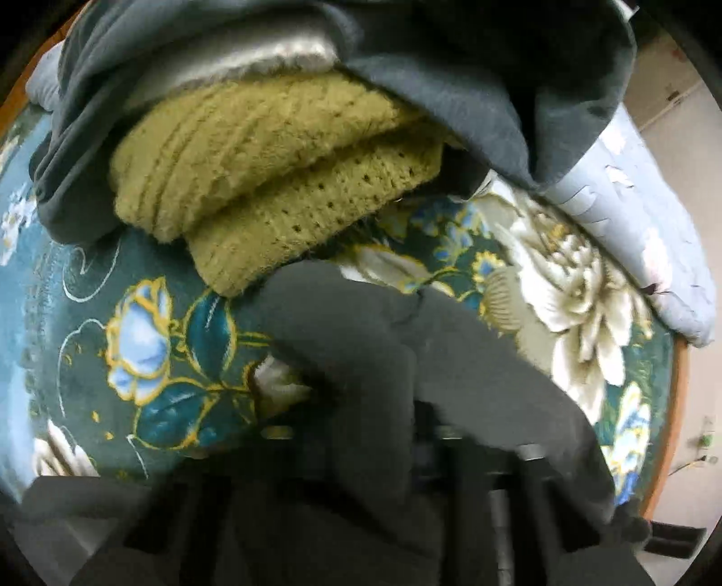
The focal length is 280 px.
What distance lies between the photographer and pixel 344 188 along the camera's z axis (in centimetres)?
11.5

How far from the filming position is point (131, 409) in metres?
0.132

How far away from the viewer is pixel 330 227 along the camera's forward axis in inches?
4.96

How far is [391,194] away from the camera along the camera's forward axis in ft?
0.395

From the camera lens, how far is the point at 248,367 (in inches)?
6.17

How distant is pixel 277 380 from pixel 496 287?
175 millimetres

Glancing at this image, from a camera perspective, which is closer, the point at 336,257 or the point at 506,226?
the point at 336,257

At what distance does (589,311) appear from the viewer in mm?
215

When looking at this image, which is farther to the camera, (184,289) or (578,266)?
(578,266)

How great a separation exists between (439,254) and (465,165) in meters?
0.073

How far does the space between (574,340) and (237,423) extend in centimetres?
29.1

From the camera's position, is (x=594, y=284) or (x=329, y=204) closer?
(x=329, y=204)

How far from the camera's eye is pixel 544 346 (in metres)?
0.201

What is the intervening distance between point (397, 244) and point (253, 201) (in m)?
0.109

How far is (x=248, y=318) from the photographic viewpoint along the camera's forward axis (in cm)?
16.3

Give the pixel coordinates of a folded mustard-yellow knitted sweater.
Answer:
(280, 180)

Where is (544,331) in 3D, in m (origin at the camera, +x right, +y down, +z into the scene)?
(0.162, 0.019, 0.204)

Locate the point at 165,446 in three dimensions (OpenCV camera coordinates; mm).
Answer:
(-127, 90, 132)
